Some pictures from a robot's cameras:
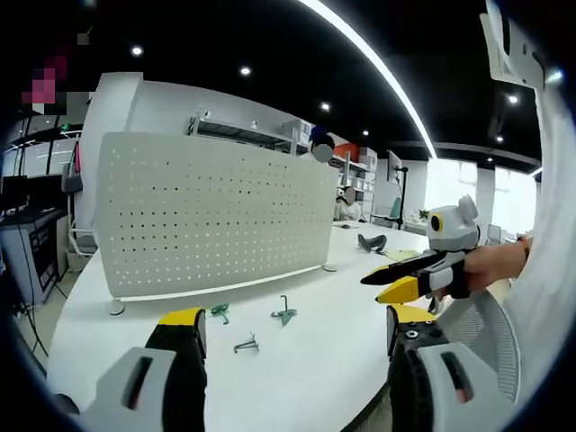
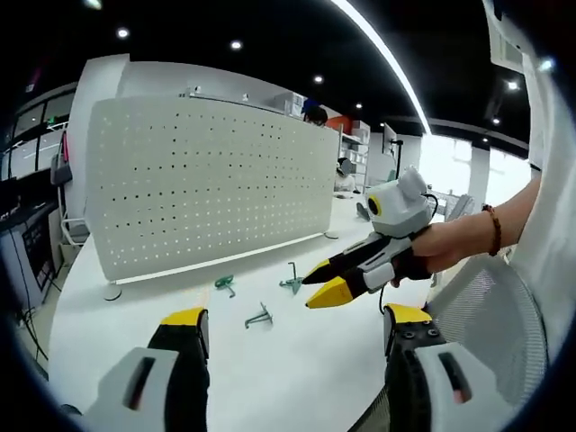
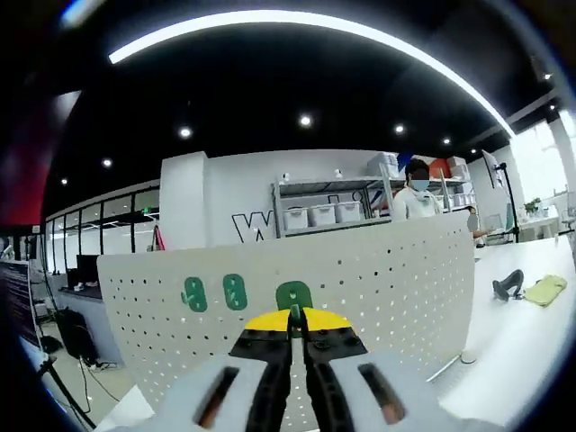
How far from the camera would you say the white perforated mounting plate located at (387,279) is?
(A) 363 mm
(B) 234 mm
(B)
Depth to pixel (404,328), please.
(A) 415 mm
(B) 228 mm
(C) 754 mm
(B)
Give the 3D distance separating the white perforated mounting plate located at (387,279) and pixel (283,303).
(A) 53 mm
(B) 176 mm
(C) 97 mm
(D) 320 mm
(B)
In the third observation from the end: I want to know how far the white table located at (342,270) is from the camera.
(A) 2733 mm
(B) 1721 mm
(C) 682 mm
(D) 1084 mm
(C)
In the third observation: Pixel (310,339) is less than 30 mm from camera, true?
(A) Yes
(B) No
(B)
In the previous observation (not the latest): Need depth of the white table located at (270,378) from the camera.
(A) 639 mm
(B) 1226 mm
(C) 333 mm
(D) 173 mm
(D)
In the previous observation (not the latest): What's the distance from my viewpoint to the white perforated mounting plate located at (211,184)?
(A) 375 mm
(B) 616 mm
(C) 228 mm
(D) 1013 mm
(A)
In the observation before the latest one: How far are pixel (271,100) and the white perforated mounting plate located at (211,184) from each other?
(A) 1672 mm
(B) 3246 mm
(B)
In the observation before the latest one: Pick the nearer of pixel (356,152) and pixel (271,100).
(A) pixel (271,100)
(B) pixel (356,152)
(A)
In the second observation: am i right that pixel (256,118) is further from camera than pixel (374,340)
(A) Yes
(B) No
(A)
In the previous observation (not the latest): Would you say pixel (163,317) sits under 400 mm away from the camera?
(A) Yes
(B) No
(A)
